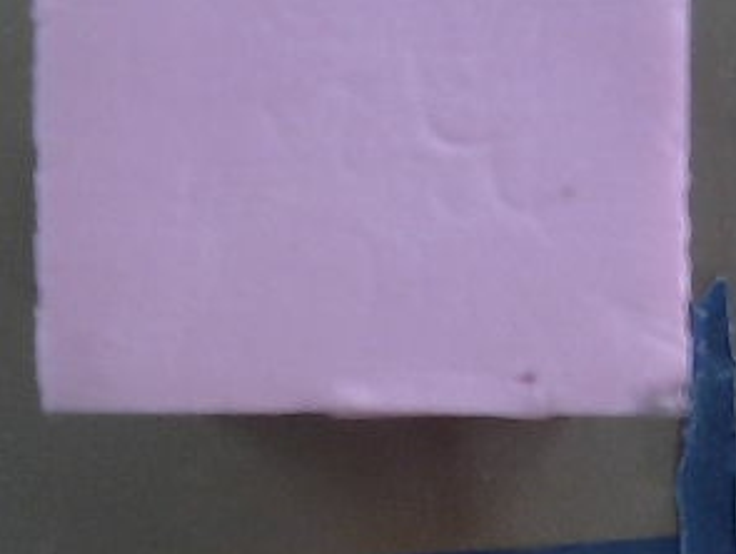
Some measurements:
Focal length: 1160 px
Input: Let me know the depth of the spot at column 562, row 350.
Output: 11.0 cm
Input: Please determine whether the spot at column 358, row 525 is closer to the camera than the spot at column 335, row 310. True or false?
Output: False
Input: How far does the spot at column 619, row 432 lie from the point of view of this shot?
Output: 16.8 cm
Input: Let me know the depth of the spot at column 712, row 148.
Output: 17.0 cm
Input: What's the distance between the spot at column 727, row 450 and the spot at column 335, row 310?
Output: 8.3 cm
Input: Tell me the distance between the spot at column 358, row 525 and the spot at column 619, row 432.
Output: 4.1 cm
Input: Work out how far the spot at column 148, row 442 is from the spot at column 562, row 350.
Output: 8.0 cm
